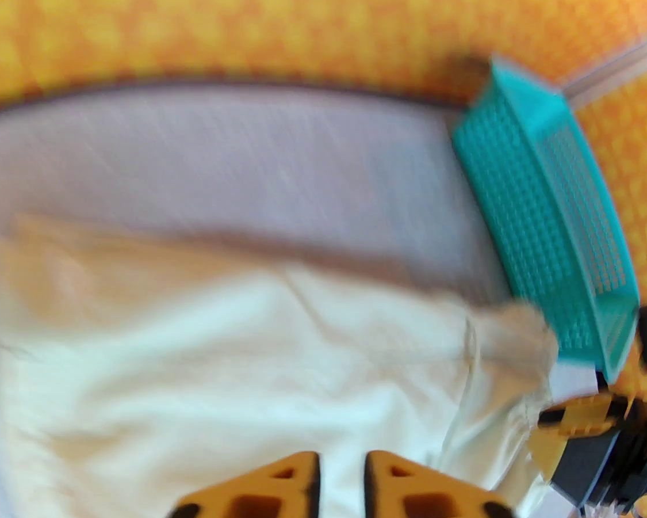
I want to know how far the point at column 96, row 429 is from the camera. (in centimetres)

16.2 cm.

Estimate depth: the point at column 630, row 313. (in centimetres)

38.4 cm.

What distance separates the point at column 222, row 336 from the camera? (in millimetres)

204 mm.

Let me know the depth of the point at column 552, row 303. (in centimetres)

32.7 cm.

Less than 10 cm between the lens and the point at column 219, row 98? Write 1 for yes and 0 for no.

0

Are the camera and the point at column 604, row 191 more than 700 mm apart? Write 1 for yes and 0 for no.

0

